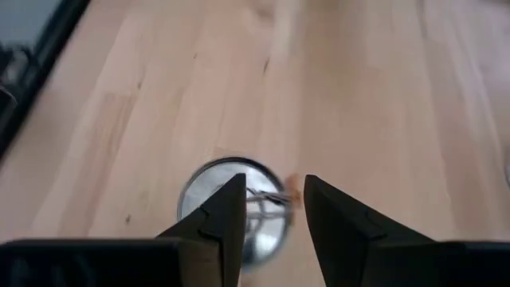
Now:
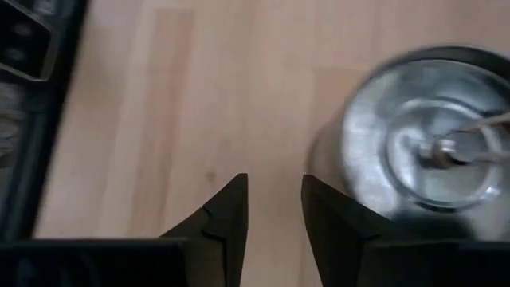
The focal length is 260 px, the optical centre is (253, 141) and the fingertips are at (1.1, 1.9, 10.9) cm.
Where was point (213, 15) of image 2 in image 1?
[149, 103]
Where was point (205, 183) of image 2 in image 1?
[123, 225]
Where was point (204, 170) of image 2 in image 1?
[123, 214]
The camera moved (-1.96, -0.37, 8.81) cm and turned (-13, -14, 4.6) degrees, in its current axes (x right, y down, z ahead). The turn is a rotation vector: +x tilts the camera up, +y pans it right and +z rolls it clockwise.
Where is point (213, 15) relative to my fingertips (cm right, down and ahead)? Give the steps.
Match in image 1: (149, 103)
Lens distortion: small
Corrected for the turn = (149, 103) rotated by (13, 14, -4.6) degrees = (209, 50)
Parallax in y = 50 - 15 = 35 px
Pixels from centre = 50 - 141 = -91 px
Depth = (focal length * move down - pixels from centre * move ahead) / parallax = (260 * (-0.37) - (-91) * 8.81) / 35 = (-96.2 - (-801.71)) / 35 = 705.51 / 35 = 20.2 cm
Right of the camera = (x - centre x) * depth / focal length = (213 - 253) * 20.2 / 260 = -3.1 cm
Down from the camera = (y - centre y) * depth / focal length = (15 - 141) * 20.2 / 260 = -9.8 cm
Offset = (right, down, depth) - fingertips = (-3.1, -9.8, 20.2) - (1.1, 1.9, 10.9) = (-4.2, -11.7, 9.3) cm
Between the fingers? no
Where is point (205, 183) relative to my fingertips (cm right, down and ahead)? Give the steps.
Match in image 1: (123, 225)
Lens distortion: small
Corrected for the turn = (123, 225) rotated by (13, 14, -4.6) degrees = (203, 166)
Parallax in y = 166 - 183 = -17 px
Pixels from centre = 166 - 141 = 25 px
Depth = (focal length * move down - pixels from centre * move ahead) / parallax = (260 * (-0.37) - 25 * 8.81) / (-17) = (-96.2 - 220.25) / (-17) = -316.45 / (-17) = 18.6 cm
Right of the camera = (x - centre x) * depth / focal length = (205 - 253) * 18.6 / 260 = -3.4 cm
Down from the camera = (y - centre y) * depth / focal length = (183 - 141) * 18.6 / 260 = 3.0 cm
Offset = (right, down, depth) - fingertips = (-3.4, 3.0, 18.6) - (1.1, 1.9, 10.9) = (-4.5, 1.1, 7.7) cm
Between the fingers? no
